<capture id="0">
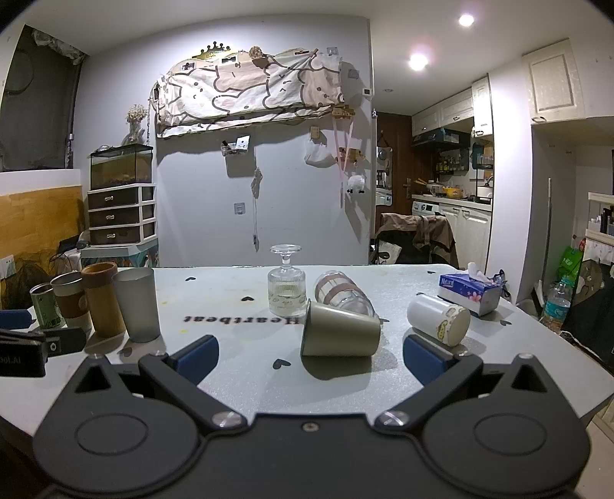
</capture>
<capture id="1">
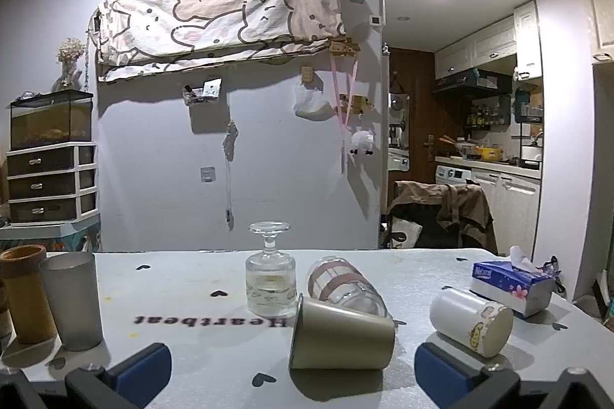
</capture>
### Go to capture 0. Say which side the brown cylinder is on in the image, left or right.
left

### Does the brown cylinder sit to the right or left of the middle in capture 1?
left

